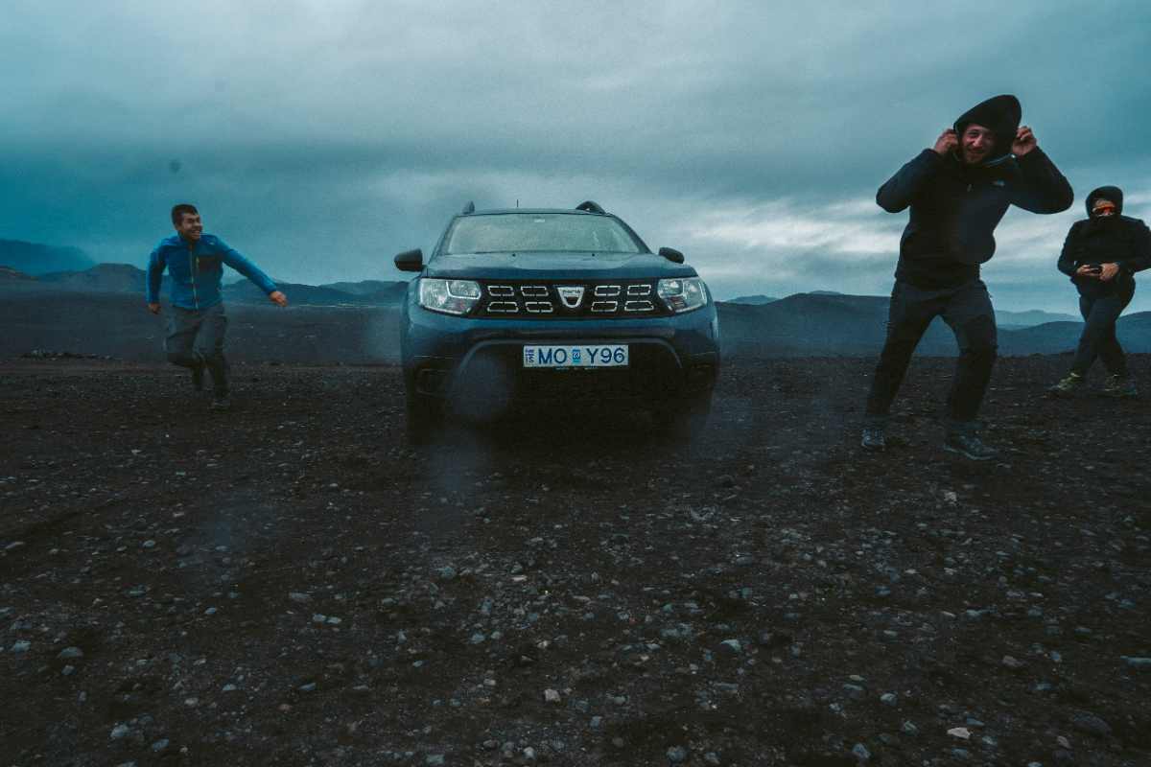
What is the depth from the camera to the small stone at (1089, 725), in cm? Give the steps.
Opposite edges: (1072, 717), (1111, 731)
True span across the view: about 10.6 cm
Span in pixels = sqrt((1111 - 1072)^2 + (731 - 717)^2) = 41 px
Focal length: about 710 px
Distance = focal length * true span / span in pixels = 710 * 10.6 / 41 = 183.6 cm
